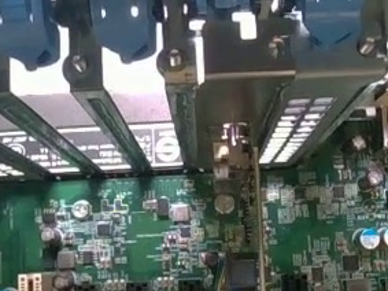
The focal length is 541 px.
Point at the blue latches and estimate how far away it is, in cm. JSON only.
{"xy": [125, 6], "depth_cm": 10.3}
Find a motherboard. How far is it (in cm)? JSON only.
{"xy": [152, 232], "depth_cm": 22.0}
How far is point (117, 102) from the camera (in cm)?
13.0
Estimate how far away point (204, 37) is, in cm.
11.4
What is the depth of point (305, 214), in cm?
21.9
